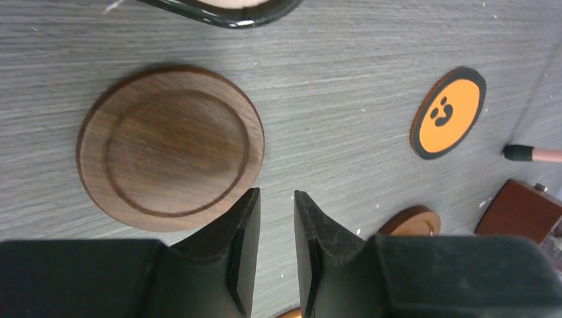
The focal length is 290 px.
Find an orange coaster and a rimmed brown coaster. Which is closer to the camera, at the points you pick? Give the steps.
Orange coaster: at (449, 110), depth ≈ 24.4 cm
Rimmed brown coaster: at (170, 147), depth ≈ 14.0 cm
Compare the depths: 14.0 < 24.4
Answer: rimmed brown coaster
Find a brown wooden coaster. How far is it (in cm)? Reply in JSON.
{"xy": [416, 221], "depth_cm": 28.5}
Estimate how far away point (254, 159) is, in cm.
16.6
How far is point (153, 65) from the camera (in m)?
0.125
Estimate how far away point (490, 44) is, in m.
0.233
